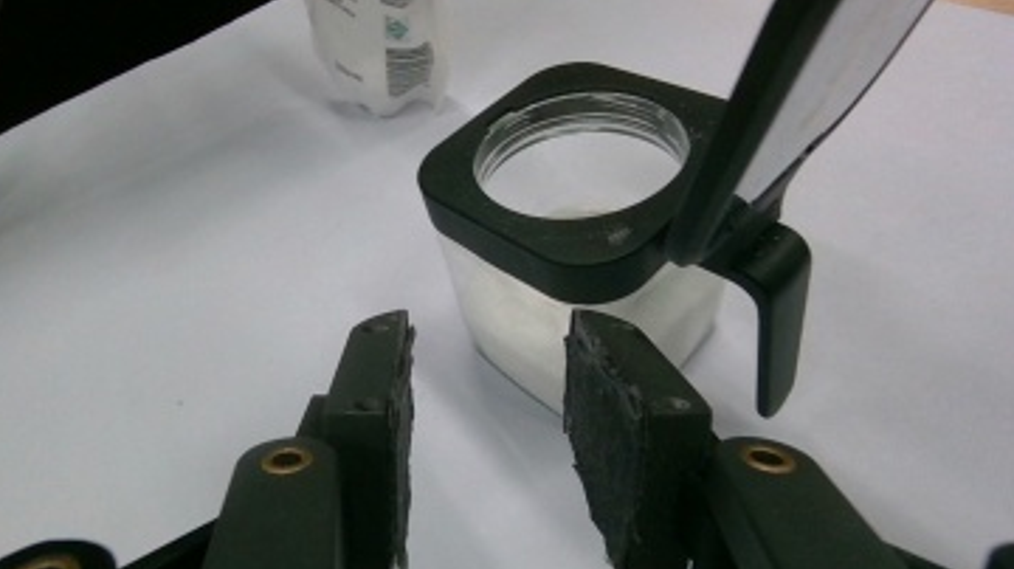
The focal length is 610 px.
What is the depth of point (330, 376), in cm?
24.1
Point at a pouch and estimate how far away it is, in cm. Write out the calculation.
Pixel: (373, 40)
Opposite edges: (319, 53), (443, 53)
Span in the image = 443 - 319 = 124 px
Actual span ≈ 6.5 cm
Depth = focal length × actual span / span in the image = 610 × 6.5 / 124 = 32.0 cm
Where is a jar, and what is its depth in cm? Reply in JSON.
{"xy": [578, 232], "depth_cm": 14.4}
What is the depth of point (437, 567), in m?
0.184
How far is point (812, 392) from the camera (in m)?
0.192
